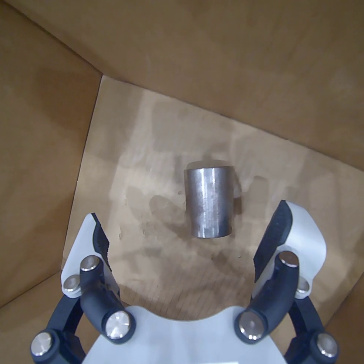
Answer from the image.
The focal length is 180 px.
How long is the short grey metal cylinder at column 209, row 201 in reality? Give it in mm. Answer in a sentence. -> The maximum extent of the short grey metal cylinder at column 209, row 201 is roughly 53 millimetres.
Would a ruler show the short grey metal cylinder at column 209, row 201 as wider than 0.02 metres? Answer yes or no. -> Yes
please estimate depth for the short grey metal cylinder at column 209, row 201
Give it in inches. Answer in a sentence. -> The estimated depth of the short grey metal cylinder at column 209, row 201 from the camera is 5.2 inches.
